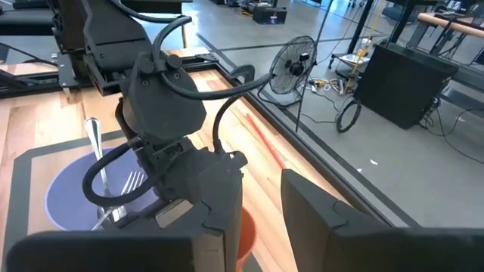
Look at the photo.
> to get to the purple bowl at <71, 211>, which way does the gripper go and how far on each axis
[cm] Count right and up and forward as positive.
[-24.0, -15.6, +17.7]
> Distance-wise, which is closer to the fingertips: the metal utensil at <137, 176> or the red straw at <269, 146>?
metal utensil
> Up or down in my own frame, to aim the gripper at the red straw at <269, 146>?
down
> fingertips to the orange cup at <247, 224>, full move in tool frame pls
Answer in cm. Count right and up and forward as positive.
[-0.2, -13.7, +13.3]
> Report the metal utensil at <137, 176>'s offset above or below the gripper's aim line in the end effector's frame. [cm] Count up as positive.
-14.3
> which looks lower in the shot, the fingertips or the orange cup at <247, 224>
the orange cup at <247, 224>
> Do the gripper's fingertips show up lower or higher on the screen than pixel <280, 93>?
lower
